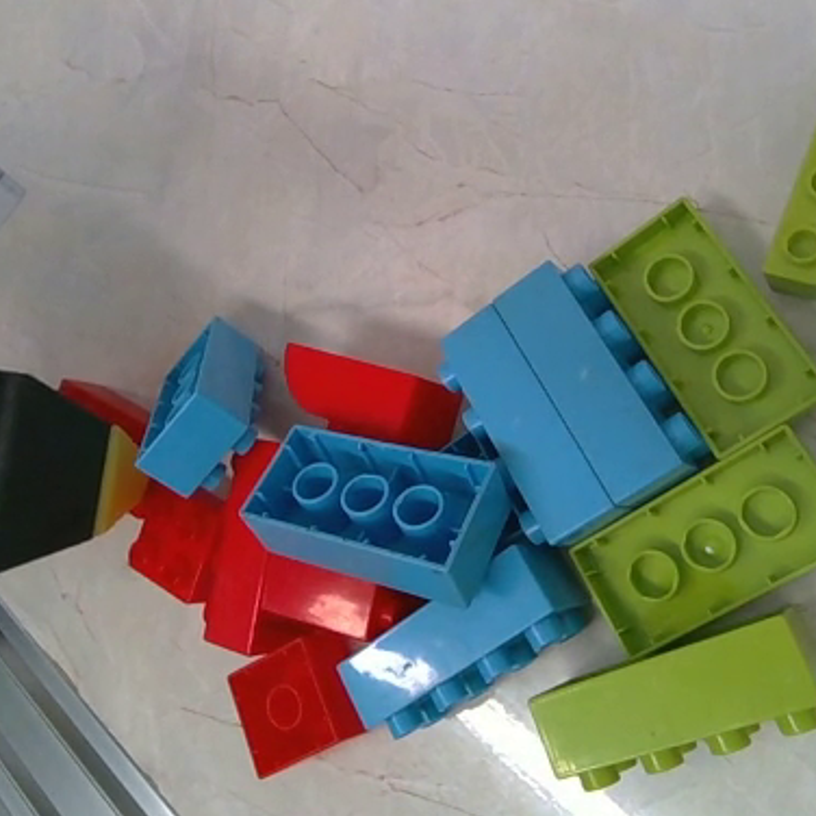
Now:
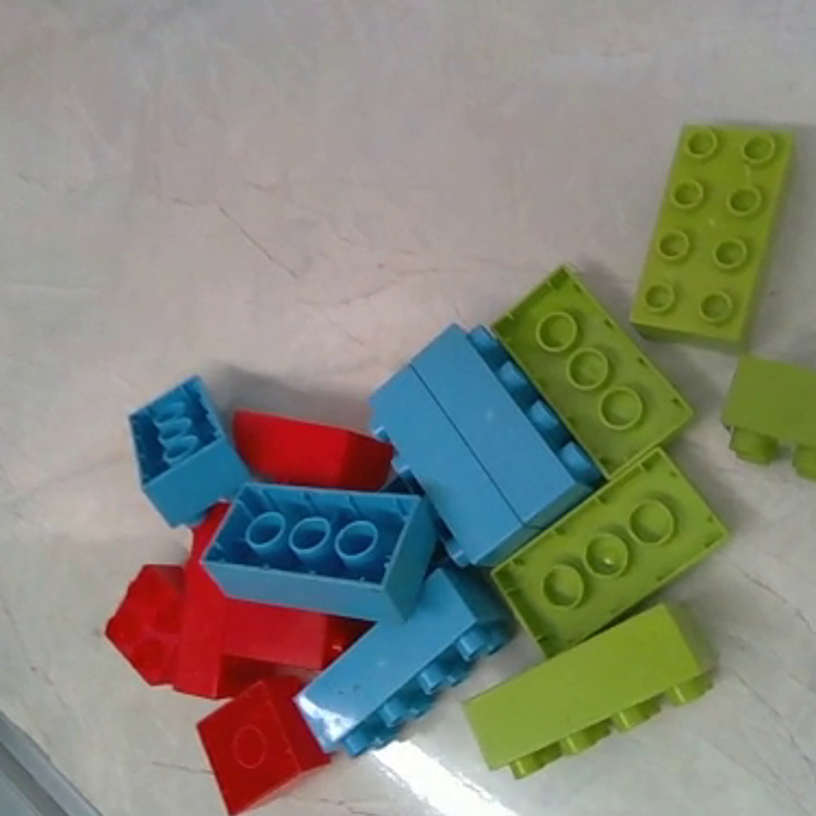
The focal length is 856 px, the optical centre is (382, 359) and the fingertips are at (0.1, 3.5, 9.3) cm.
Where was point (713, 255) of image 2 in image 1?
out of view
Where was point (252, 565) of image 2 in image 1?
[298, 524]
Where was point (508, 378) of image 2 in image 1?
[609, 330]
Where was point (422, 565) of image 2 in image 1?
[491, 540]
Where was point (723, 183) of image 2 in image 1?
out of view
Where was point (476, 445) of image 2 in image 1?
[564, 406]
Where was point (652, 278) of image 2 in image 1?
[797, 221]
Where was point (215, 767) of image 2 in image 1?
[246, 724]
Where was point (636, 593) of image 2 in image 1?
[744, 592]
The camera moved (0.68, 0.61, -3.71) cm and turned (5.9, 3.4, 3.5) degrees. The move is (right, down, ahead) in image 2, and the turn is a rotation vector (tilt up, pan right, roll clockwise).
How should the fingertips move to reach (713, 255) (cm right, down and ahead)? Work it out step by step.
Match in image 1: out of view, so can't triangulate
Estimated depth ≈ 24.2 cm
Right of the camera = (x − centre x) × depth / focal length = (713 − 382) × 24.2 / 856 = 9.4 cm
Down from the camera = (y − centre y) × depth / focal length = (255 − 359) × 24.2 / 856 = -2.9 cm
Offset = (right, down, depth) − fingertips = (9.4, -2.9, 24.2) − (0.1, 3.5, 9.3) = (9.3, -6.4, 14.9) cm
Is that point where the fingertips would close? no
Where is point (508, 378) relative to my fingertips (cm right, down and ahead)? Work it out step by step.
Match in image 1: (609, 330)
Lens distortion: small
Without the rotation = (609, 330) rotated by (-5.9, -3.4, -3.5) degrees = (556, 406)
Disparity in x = 556 − 508 = 48 px
Pixels from centre = 556 − 382 = 174 px
Depth = (focal length × move right − pixels from centre × move ahead) / disparity = (856 × 0.68 − 174 × (-3.71)) / 48 = (582.08 − (-645.54)) / 48 = 1227.62 / 48 = 25.6 cm
Right of the camera = (x − centre x) × depth / focal length = (508 − 382) × 25.6 / 856 = 3.8 cm
Down from the camera = (y − centre y) × depth / focal length = (378 − 359) × 25.6 / 856 = 0.6 cm
Offset = (right, down, depth) − fingertips = (3.8, 0.6, 25.6) − (0.1, 3.5, 9.3) = (3.7, -2.9, 16.3) cm
Is that point where the fingertips would close? no
